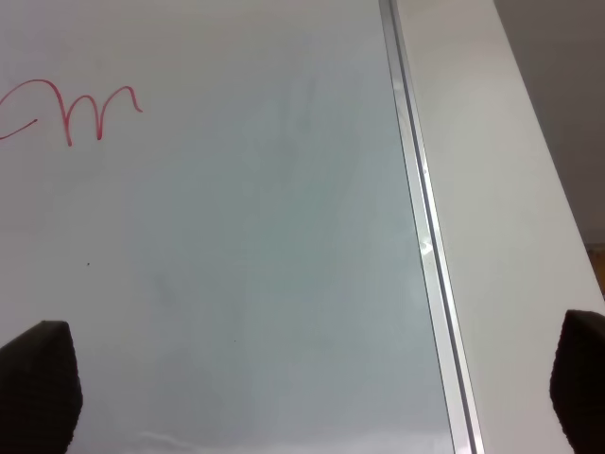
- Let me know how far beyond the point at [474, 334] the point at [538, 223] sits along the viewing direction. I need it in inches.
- About 2.5 in further away.
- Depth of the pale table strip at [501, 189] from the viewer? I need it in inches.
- The camera is 19.7 in from the pale table strip at [501, 189].
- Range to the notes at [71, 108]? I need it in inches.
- About 20.8 in from the camera.
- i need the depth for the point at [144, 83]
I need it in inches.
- It's about 21.7 in away.
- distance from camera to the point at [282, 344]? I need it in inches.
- Close to 15.9 in.
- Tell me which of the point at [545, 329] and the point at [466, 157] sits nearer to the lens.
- Closer: the point at [545, 329]
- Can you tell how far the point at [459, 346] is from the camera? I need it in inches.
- 16.3 in or so.
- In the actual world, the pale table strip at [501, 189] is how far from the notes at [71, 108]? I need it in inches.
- I'd say 15.4 in.
